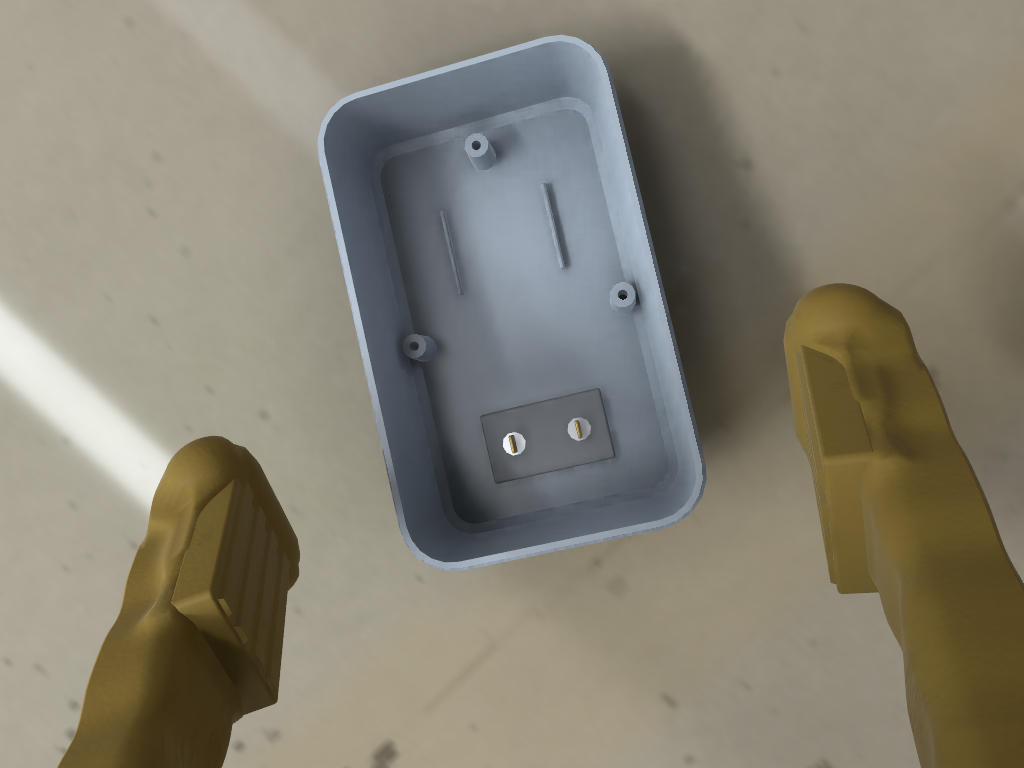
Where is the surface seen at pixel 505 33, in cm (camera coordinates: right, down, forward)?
(-0.1, -8.0, 18.6)

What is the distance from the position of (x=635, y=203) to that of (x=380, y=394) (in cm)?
6.3

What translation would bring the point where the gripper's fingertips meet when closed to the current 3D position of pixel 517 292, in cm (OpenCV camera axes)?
(-0.1, -3.0, 5.0)

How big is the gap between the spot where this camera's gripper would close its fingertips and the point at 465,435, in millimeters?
52

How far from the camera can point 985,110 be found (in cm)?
18.0

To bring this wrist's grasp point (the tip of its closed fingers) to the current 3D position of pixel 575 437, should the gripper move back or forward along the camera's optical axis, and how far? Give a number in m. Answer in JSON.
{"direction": "forward", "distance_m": 0.045}

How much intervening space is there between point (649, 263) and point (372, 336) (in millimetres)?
58

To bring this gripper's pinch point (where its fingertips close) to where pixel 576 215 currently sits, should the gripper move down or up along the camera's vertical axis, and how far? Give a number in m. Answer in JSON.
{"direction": "up", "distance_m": 0.048}

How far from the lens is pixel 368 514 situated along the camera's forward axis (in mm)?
211

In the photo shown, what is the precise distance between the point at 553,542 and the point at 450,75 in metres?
0.10

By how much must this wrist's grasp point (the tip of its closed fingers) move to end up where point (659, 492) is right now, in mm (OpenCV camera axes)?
(31, 15, 42)

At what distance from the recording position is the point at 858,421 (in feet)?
0.32

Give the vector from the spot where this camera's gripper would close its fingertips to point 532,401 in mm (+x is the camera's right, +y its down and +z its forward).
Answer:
(3, -5, 49)

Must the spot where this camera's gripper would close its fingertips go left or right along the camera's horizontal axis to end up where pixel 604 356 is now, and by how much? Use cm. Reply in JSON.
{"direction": "right", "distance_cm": 1.9}

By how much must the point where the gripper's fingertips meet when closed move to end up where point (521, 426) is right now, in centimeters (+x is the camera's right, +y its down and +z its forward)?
(0.0, 0.0, 4.7)

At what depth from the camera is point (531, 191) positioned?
7.31 inches

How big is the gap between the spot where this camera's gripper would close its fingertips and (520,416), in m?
0.05

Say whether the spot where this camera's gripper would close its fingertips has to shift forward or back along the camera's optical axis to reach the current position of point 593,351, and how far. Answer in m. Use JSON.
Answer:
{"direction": "forward", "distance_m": 0.047}

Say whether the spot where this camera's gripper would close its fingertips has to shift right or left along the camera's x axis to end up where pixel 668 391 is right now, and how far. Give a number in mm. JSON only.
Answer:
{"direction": "right", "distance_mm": 31}

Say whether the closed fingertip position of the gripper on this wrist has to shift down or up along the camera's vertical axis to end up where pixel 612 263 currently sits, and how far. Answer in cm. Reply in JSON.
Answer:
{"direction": "up", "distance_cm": 3.6}
